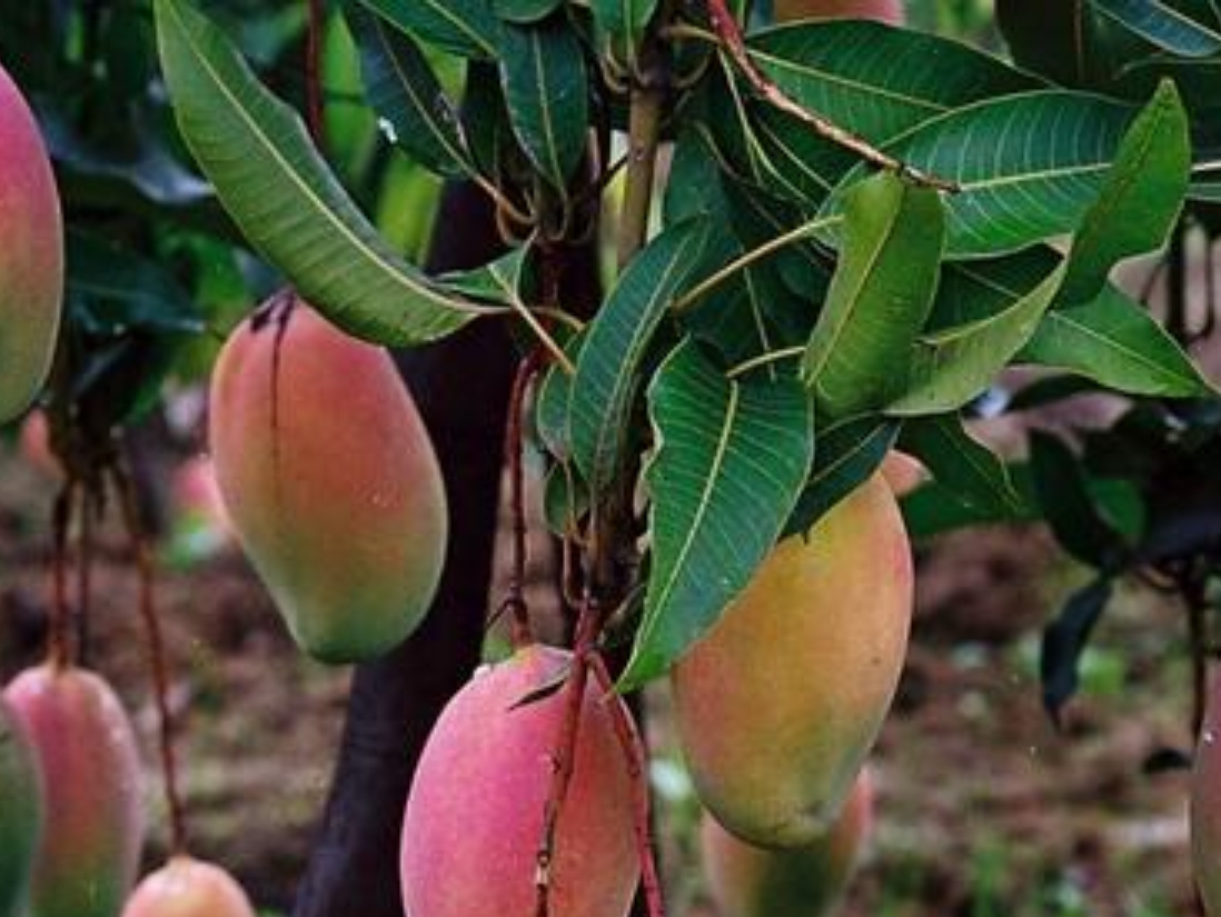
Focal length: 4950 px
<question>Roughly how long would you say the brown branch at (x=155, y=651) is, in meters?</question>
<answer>My estimate is 0.16 metres.</answer>
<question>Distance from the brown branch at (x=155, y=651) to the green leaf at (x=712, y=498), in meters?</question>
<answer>It comes to 0.74 metres.</answer>
